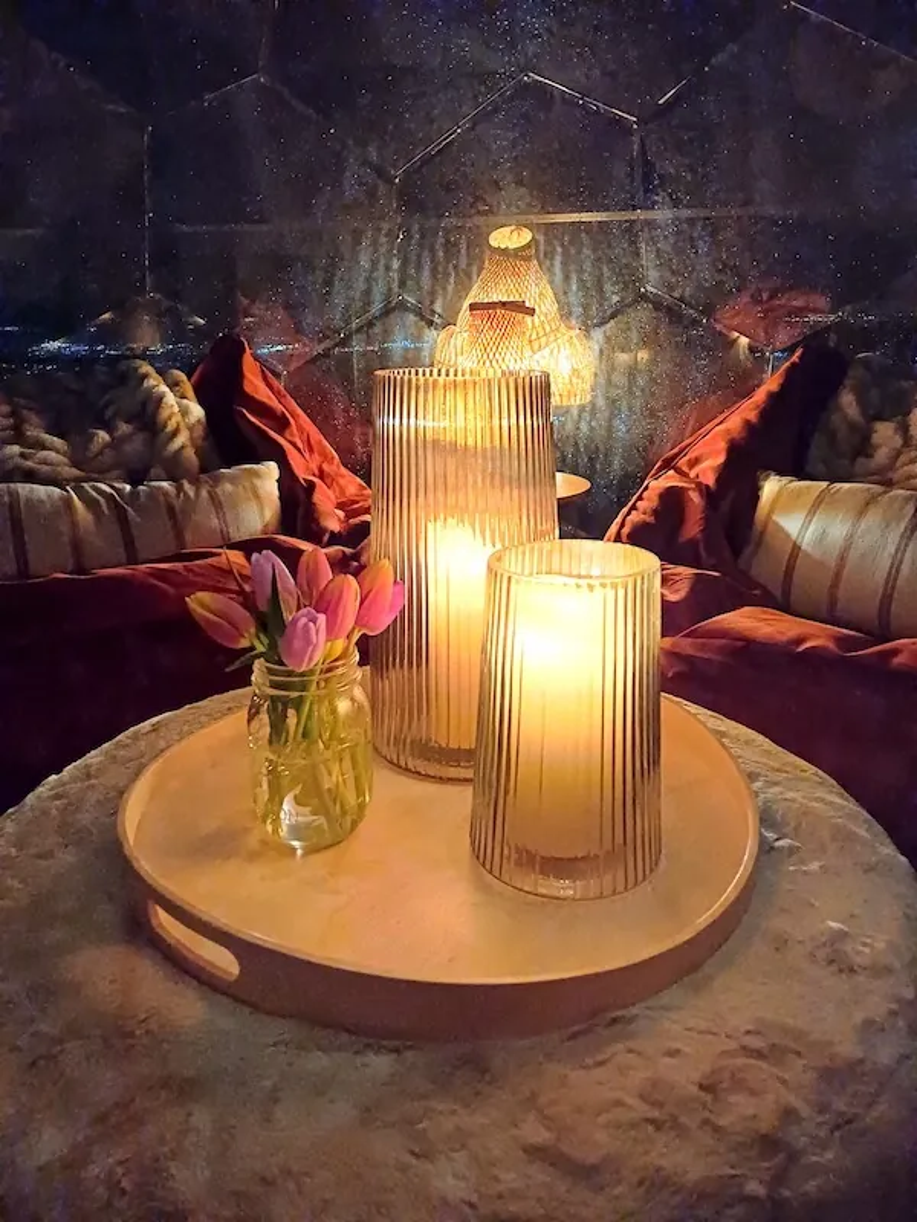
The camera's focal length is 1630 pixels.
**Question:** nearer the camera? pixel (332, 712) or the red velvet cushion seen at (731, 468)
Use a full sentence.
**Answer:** Between pixel (332, 712) and the red velvet cushion seen at (731, 468), the one closer to the camera is pixel (332, 712).

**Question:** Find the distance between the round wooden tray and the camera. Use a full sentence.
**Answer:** The round wooden tray appears at a camera distance of 1.15 meters.

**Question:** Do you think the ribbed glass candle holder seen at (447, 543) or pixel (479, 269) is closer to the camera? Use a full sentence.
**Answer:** For the ribbed glass candle holder seen at (447, 543) versus pixel (479, 269), closer to the camera is the ribbed glass candle holder seen at (447, 543).

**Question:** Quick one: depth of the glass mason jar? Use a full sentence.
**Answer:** The glass mason jar appears at a camera distance of 1.18 meters.

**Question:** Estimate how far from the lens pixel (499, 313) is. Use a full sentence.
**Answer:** The camera sees pixel (499, 313) at a depth of 2.44 meters.

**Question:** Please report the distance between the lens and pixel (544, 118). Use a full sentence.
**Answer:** The z-distance from the camera to pixel (544, 118) is 2.53 meters.

